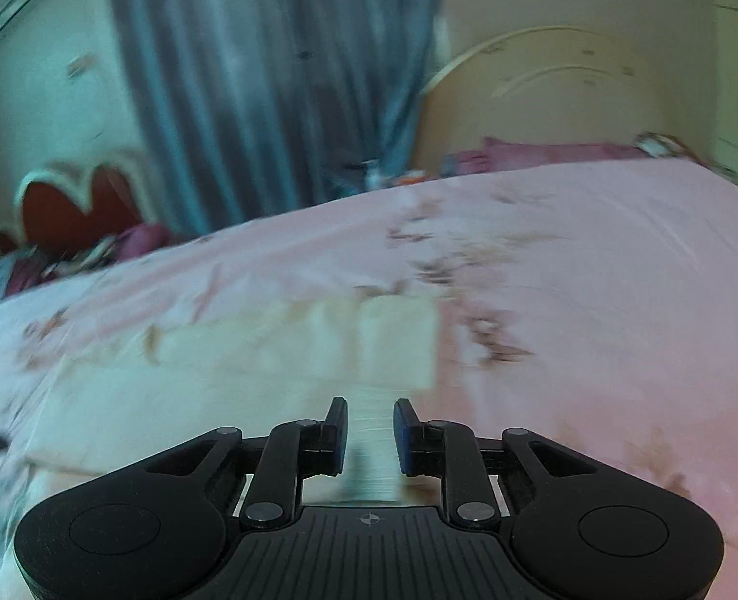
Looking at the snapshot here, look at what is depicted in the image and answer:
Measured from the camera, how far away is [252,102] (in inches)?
49.98

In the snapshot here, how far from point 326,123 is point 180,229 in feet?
2.807

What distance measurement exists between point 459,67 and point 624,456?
60.81 inches

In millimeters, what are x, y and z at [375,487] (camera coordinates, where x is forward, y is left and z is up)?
(157, -3, -90)

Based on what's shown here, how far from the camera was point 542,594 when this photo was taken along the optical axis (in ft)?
0.111

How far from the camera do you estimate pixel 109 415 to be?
0.808 ft

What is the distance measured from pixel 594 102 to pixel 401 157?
101.7 centimetres

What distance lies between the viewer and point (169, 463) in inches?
2.75

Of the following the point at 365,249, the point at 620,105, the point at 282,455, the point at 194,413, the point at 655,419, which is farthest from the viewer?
the point at 620,105

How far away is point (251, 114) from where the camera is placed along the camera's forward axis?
1.303 metres

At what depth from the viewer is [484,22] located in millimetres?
1136

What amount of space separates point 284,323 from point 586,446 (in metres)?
0.254

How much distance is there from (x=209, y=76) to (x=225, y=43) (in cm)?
15.9

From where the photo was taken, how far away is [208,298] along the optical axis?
1.222 feet

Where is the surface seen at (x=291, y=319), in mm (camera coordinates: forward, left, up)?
(312, 68, -17)

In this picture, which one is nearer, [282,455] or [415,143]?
[282,455]

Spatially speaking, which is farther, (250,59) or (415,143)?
(415,143)

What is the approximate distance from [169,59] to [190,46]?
10.5 cm

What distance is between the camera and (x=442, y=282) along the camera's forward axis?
322 mm

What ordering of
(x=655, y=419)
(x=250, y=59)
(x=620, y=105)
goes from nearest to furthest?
(x=655, y=419), (x=250, y=59), (x=620, y=105)

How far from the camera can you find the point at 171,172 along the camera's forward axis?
1.391 meters

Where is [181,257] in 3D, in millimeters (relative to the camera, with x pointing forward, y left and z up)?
(461, 265, 62)

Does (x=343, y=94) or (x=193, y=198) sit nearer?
(x=343, y=94)
